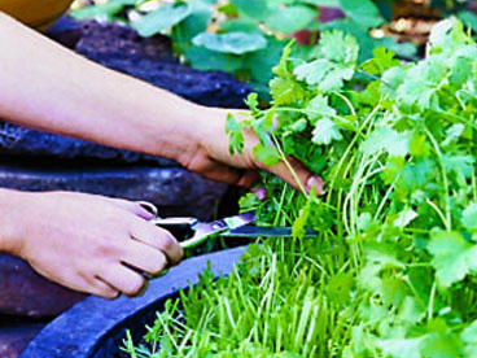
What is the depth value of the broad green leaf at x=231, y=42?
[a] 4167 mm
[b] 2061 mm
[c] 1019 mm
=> b
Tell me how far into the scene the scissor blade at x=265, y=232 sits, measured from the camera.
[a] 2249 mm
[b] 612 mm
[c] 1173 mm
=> c
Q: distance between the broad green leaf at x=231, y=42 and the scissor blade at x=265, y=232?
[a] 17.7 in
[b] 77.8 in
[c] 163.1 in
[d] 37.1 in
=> d
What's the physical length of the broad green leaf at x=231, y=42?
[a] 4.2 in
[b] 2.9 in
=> a
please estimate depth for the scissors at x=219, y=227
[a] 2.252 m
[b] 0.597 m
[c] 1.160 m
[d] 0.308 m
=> c
